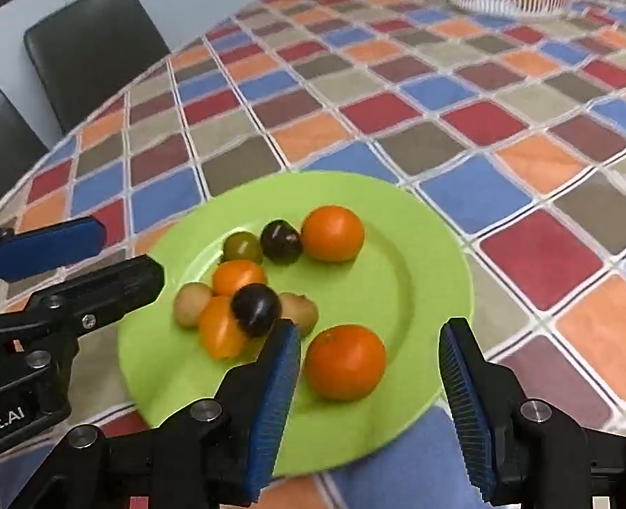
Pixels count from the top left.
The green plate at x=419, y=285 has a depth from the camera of 246mm.
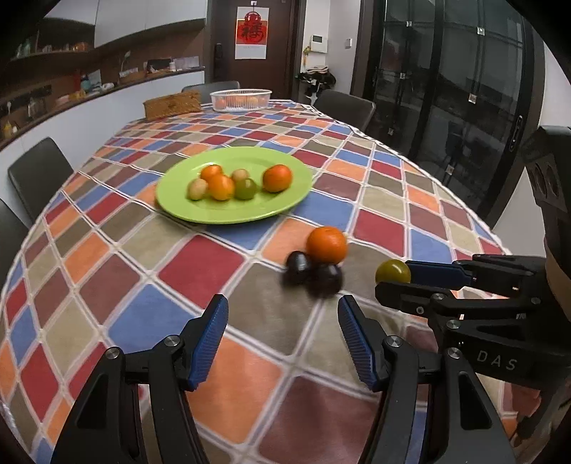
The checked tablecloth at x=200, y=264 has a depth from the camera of 201mm.
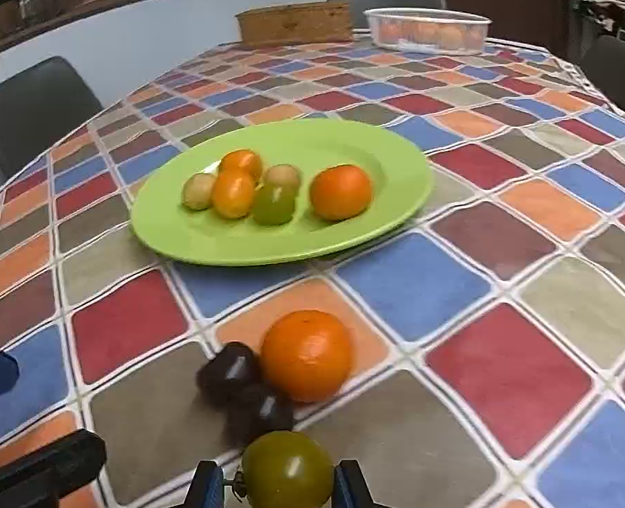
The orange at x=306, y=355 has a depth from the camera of 160mm.
